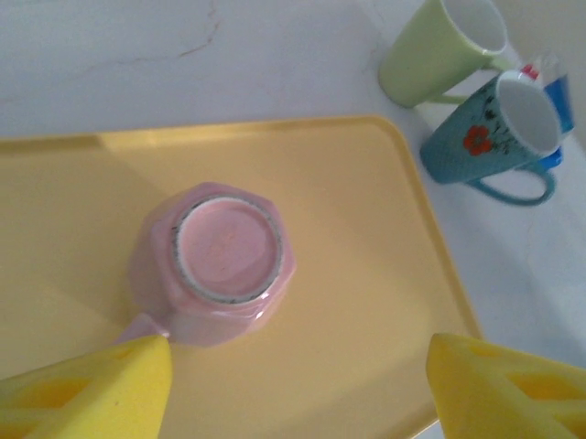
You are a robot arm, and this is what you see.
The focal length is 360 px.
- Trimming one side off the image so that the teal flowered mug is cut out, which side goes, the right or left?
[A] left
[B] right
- [B] right
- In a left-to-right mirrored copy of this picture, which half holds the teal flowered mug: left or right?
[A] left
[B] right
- [A] left
